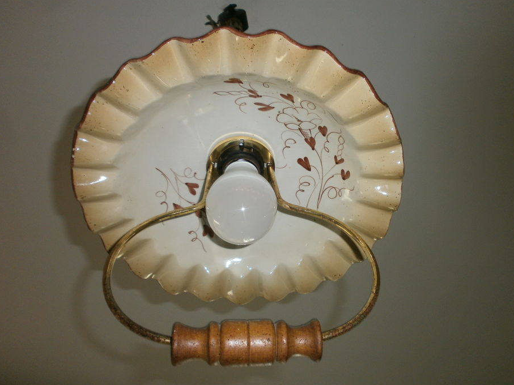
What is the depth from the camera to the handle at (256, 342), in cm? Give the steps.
Opposite edges: (171, 345), (323, 340)
True span across the view: about 9.5 cm
Span in pixels = sqrt((323 - 171)^2 + (345 - 340)^2) = 152 px
Focal length: about 440 px
Distance from the camera = focal length * true span / span in pixels = 440 * 9.5 / 152 = 27.5 cm
